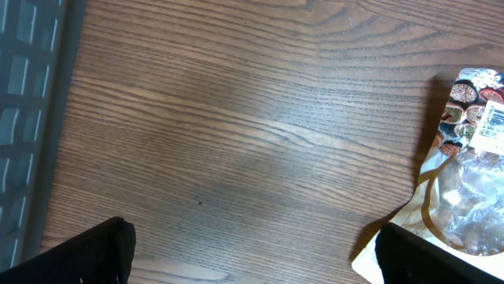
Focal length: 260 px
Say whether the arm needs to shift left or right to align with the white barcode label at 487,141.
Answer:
right
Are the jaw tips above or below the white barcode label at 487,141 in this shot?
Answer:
below
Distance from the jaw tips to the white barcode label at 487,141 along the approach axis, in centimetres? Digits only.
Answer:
11.4
